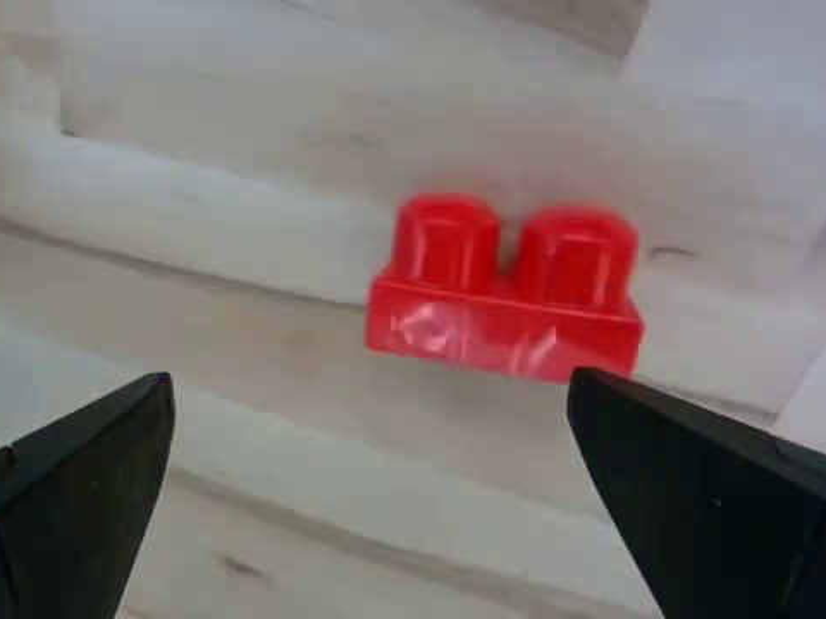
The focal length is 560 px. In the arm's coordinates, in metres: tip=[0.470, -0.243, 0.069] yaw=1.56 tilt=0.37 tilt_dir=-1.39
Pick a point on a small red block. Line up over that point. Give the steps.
Small red block: pixel (505, 294)
Spot straight below the gripper: (428, 323)
Error right in the image ≈ 0.017 m
Error up in the image ≈ 0.007 m
Image right, in the arm's axes = (cos(yaw), sin(yaw)) = (cos(1.56), sin(1.56)) = (0.011, 1.000)
Image up, in the arm's axes = (-sin(yaw), cos(yaw)) = (-1.000, 0.011)
Move = error right · image right + error up · image up = 0.017 · (0.011, 1.000) + 0.007 · (-1.000, 0.011) = (-0.007, 0.017) m
Target = tip + move = (0.470, -0.243) + (-0.007, 0.017) = (0.463, -0.226) m
Distance to move = √((-0.007)² + 0.017²) = 0.018 m
Lined up to begin with (within 0.02 m)? 0.018 < 0.02, so yes
